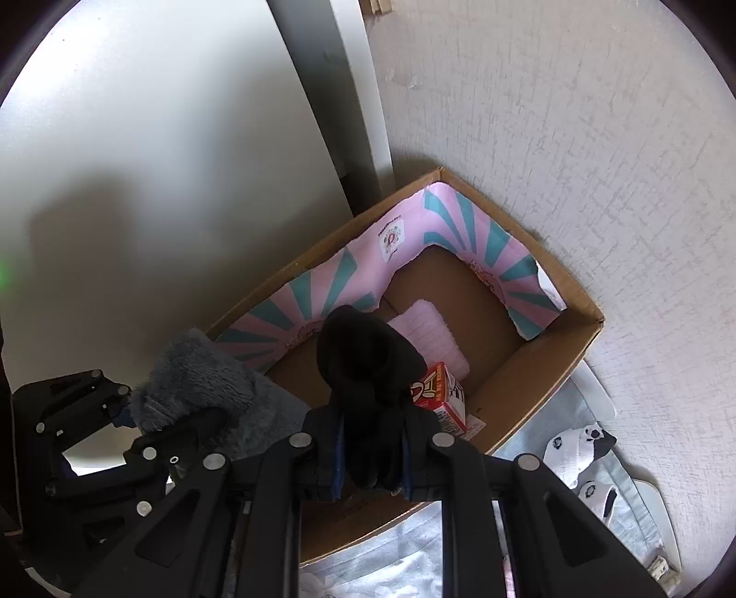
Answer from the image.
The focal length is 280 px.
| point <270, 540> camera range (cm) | 4.0 |
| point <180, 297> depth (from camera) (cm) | 19.6 |
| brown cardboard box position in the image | <543, 368> |
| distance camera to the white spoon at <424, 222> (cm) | white spoon not found |
